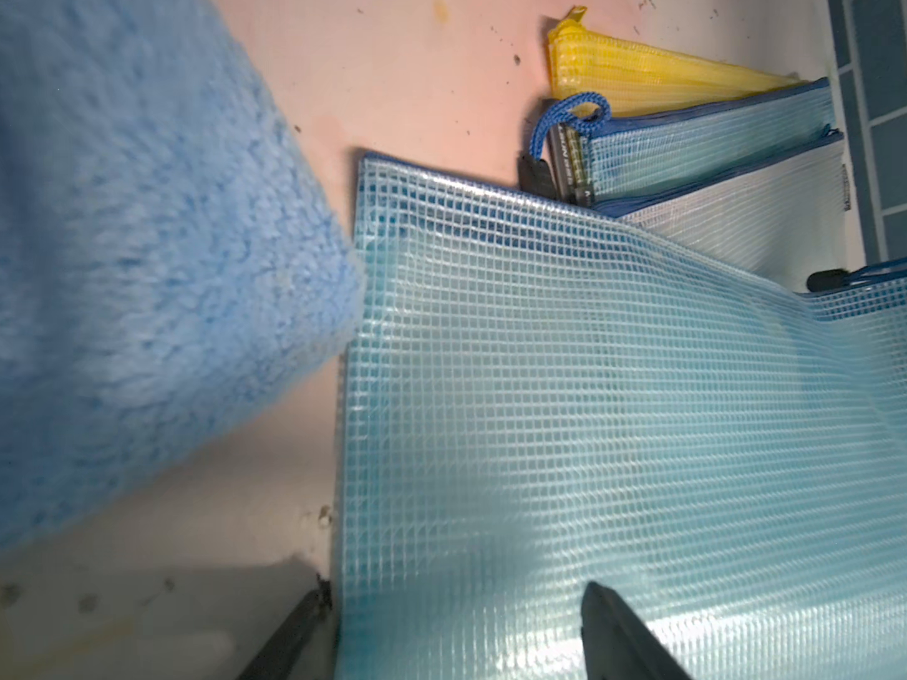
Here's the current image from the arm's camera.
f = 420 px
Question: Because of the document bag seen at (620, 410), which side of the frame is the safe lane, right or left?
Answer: left

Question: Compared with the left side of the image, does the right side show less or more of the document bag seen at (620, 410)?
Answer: more

